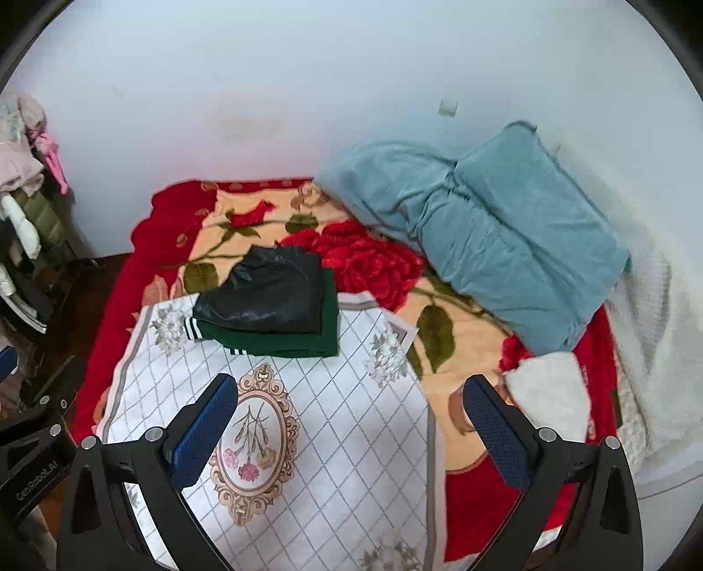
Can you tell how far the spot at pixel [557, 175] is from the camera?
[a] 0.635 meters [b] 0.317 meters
a
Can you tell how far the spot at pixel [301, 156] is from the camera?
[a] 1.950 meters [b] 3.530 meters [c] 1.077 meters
c
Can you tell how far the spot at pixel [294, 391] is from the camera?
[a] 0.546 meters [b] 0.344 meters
a
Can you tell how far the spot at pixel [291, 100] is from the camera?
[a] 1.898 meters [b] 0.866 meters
b
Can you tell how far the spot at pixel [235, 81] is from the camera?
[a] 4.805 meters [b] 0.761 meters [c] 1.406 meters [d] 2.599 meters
b
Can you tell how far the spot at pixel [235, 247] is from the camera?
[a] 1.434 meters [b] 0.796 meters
b
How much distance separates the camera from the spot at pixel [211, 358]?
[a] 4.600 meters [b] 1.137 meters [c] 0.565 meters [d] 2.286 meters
c
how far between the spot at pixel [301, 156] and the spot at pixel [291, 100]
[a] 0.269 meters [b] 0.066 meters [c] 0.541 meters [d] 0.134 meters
a
